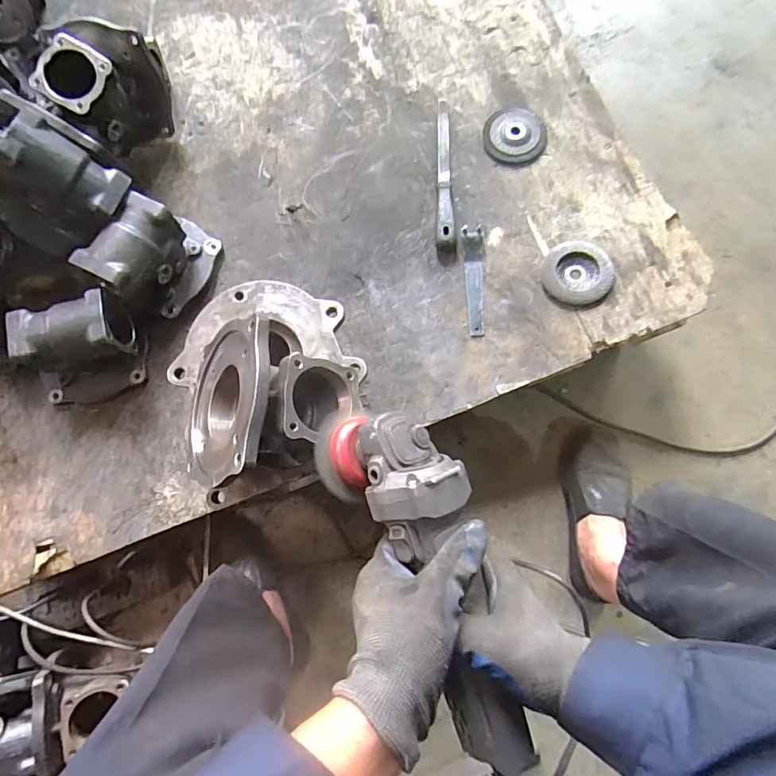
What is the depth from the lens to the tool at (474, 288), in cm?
67.4
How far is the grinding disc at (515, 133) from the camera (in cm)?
72.0
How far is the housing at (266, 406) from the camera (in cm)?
44.6
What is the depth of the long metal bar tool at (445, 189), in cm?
70.1
